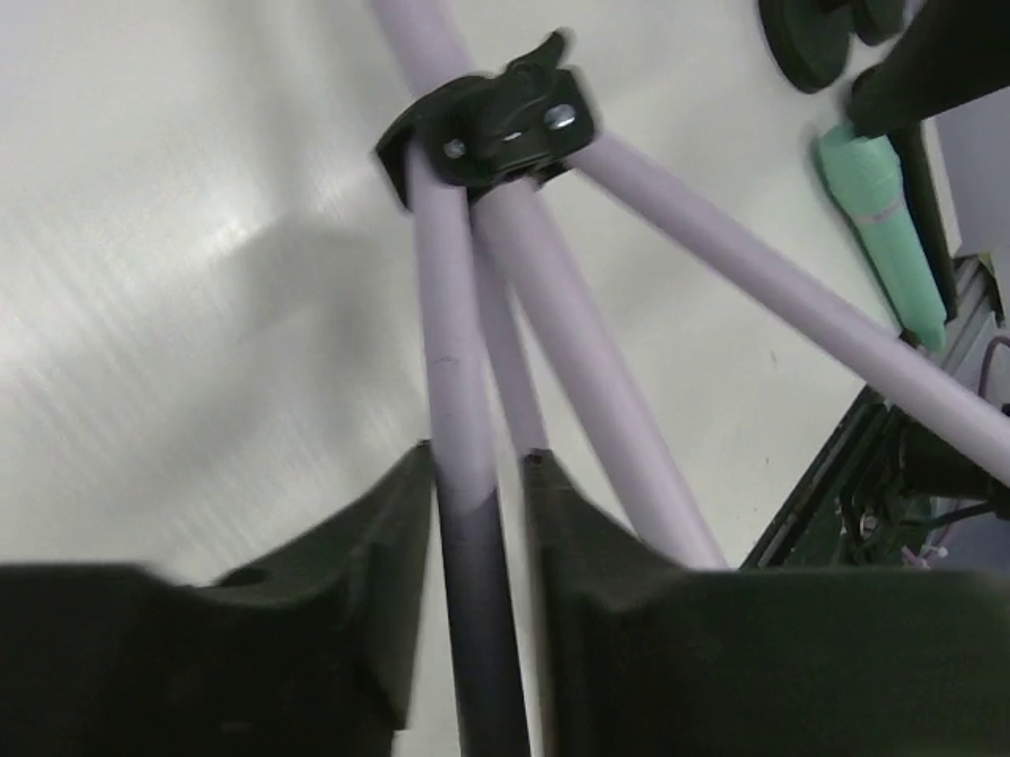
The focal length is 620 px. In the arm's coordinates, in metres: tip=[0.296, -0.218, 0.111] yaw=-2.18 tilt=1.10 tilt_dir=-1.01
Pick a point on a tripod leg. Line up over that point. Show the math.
Tripod leg: at (972, 426)
Spot straight below the gripper: (333, 456)
Offset right in the image ≈ 0.099 m
Offset up in the image ≈ 0.008 m
Image right, in the arm's axes = (cos(yaw), sin(yaw)) = (cos(-2.18), sin(-2.18)) = (-0.572, -0.820)
Image up, in the arm's axes = (-sin(yaw), cos(yaw)) = (0.820, -0.572)
Move = offset right × image right + offset up × image up = 0.099 × (-0.572, -0.820) + 0.008 × (0.820, -0.572) = (-0.050, -0.086) m
New position = tip + move = (0.296, -0.218) + (-0.050, -0.086) = (0.246, -0.304) m
Distance to move = √((-0.050)² + (-0.086)²) = 0.099 m
Lined up before moving (within 0.02 m)? 0.099 ≥ 0.02, so no
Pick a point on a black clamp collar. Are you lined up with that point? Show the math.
Black clamp collar: at (490, 133)
Spot straight below the gripper: (333, 456)
Offset right in the image ≈ -0.004 m
Offset up in the image ≈ 0.078 m
Image right, in the arm's axes = (cos(yaw), sin(yaw)) = (cos(-2.18), sin(-2.18)) = (-0.572, -0.820)
Image up, in the arm's axes = (-sin(yaw), cos(yaw)) = (0.820, -0.572)
Move = offset right × image right + offset up × image up = -0.004 × (-0.572, -0.820) + 0.078 × (0.820, -0.572) = (0.066, -0.041) m
New position = tip + move = (0.296, -0.218) + (0.066, -0.041) = (0.362, -0.259) m
Distance to move = √(0.066² + (-0.041)²) = 0.078 m
Lined up (within 0.02 m)? 0.078 ≥ 0.02, so no
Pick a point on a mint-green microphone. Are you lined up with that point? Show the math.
Mint-green microphone: at (860, 166)
Spot straight below the gripper: (333, 456)
Offset right in the image ≈ 0.358 m
Offset up in the image ≈ 0.194 m
Image right, in the arm's axes = (cos(yaw), sin(yaw)) = (cos(-2.18), sin(-2.18)) = (-0.572, -0.820)
Image up, in the arm's axes = (-sin(yaw), cos(yaw)) = (0.820, -0.572)
Move = offset right × image right + offset up × image up = 0.358 × (-0.572, -0.820) + 0.194 × (0.820, -0.572) = (-0.046, -0.405) m
New position = tip + move = (0.296, -0.218) + (-0.046, -0.405) = (0.250, -0.623) m
Distance to move = √((-0.046)² + (-0.405)²) = 0.408 m
Lined up (within 0.02 m)? 0.408 ≥ 0.02, so no
